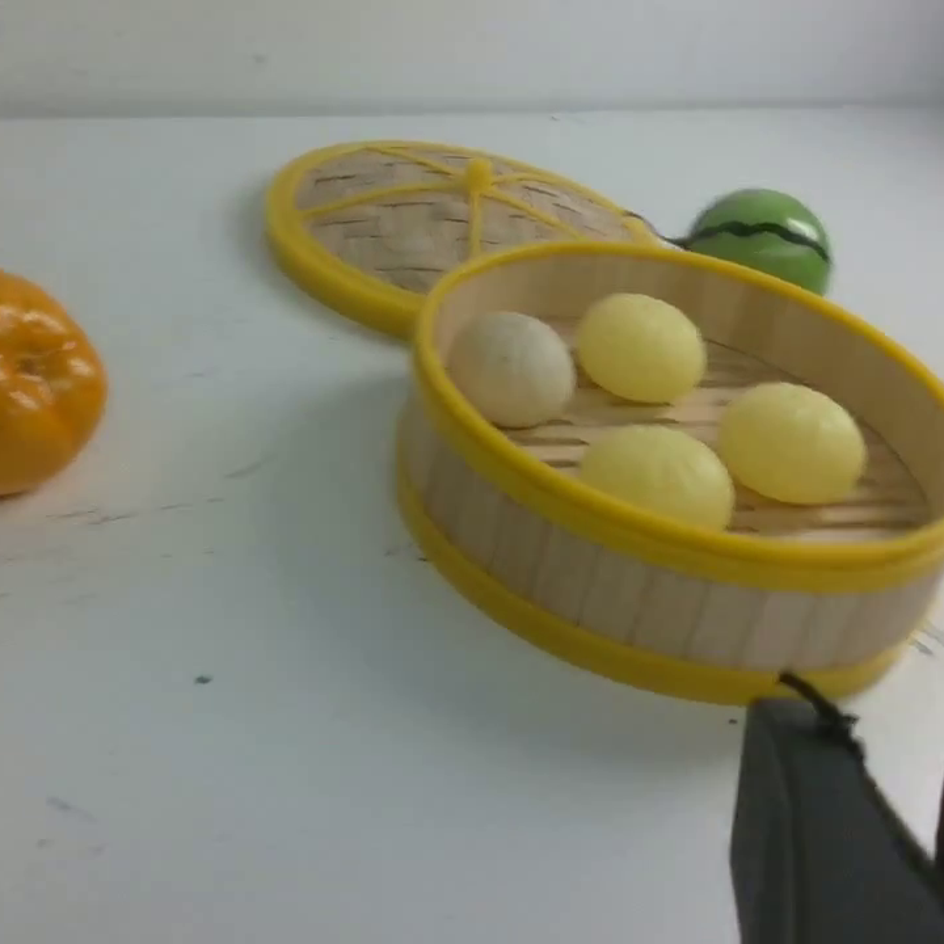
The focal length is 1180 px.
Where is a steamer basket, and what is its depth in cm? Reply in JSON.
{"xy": [677, 607], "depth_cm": 38.1}
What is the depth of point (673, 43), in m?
0.89
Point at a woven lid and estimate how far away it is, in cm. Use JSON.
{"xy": [386, 207], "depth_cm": 60.5}
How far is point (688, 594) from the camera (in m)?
0.38
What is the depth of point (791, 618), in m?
0.38
